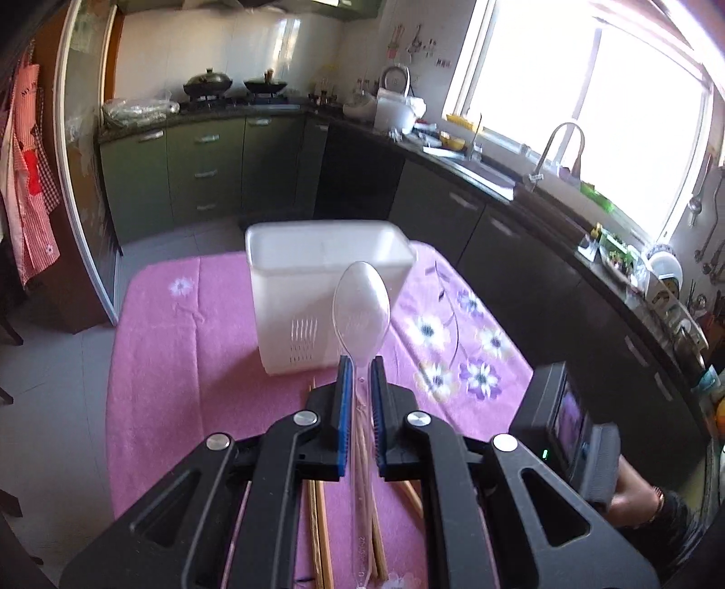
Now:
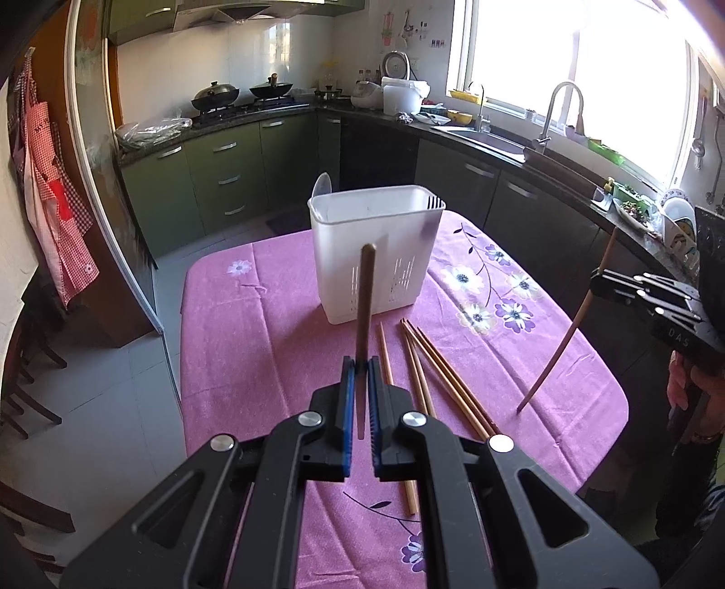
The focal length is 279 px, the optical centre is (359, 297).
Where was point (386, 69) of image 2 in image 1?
[385, 81]
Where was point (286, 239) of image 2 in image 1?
[234, 260]
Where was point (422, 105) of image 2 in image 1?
[415, 124]
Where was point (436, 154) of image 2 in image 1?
[420, 177]
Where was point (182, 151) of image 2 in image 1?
[164, 136]
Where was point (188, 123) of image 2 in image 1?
[175, 108]
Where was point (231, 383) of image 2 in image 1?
[154, 426]
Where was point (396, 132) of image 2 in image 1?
[382, 149]
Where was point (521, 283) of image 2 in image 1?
[493, 340]
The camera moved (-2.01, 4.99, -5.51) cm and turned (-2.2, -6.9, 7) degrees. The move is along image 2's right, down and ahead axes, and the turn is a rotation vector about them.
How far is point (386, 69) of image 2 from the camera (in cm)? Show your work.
Match in image 1: (385, 81)
Lens distortion: too large to triangulate
Depth: about 132.4 cm
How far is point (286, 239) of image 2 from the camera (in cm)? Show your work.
Match in image 1: (234, 260)
Lens distortion: too large to triangulate
Depth: about 50.2 cm
